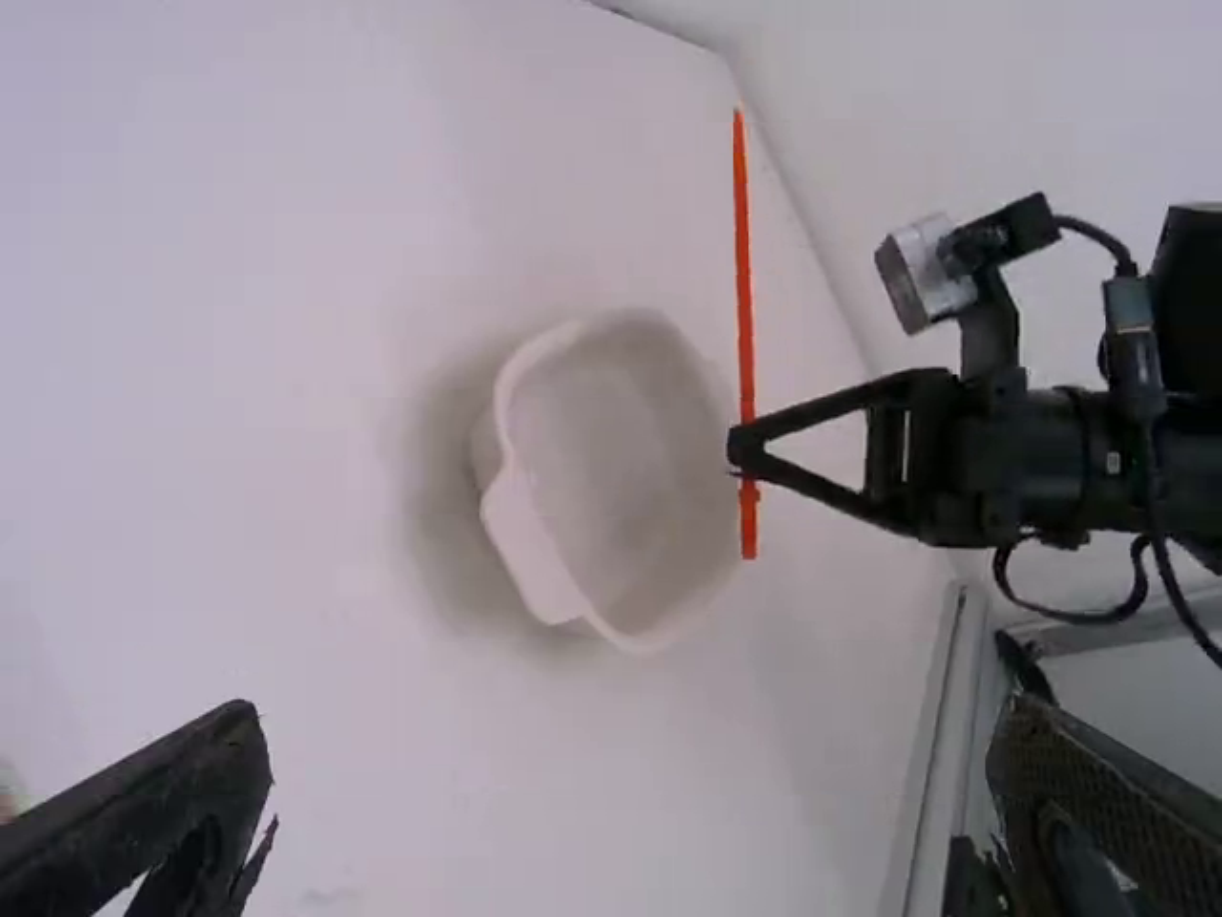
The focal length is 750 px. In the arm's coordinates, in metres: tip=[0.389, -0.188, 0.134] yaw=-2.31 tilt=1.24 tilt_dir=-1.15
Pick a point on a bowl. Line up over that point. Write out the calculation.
Bowl: pixel (613, 478)
Spot straight below the gripper: (134, 846)
Error right in the picture ~ 0.175 m
Error up in the picture ~ 0.193 m
Picture right, in the arm's axes = (cos(yaw), sin(yaw)) = (cos(-2.31), sin(-2.31)) = (-0.674, -0.739)
Picture up, in the arm's axes = (-sin(yaw), cos(yaw)) = (0.739, -0.674)
Move = error right * picture right + error up * picture up = 0.175 * (-0.674, -0.739) + 0.193 * (0.739, -0.674) = (0.025, -0.259) m
Goal = tip + move = (0.389, -0.188) + (0.025, -0.259) = (0.414, -0.447) m
Distance to move = sqrt(0.025**2 + (-0.259)**2) = 0.260 m
Lined up before moving (within 0.02 m)? 0.260 >= 0.02, so no
